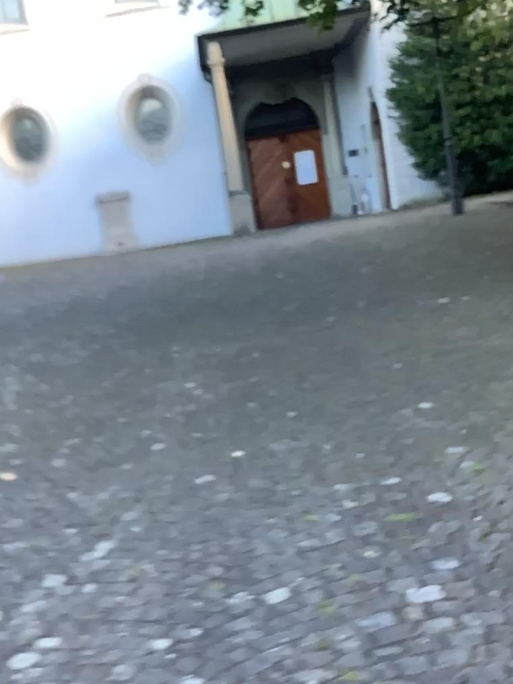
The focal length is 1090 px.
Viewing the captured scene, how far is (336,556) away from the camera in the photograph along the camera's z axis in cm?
377

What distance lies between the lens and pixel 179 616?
3440mm

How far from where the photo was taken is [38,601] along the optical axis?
3734 mm

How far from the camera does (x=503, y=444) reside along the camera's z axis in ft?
15.6

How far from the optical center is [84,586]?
12.5 ft

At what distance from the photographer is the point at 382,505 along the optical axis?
4.23 meters

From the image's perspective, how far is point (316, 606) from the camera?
336 centimetres
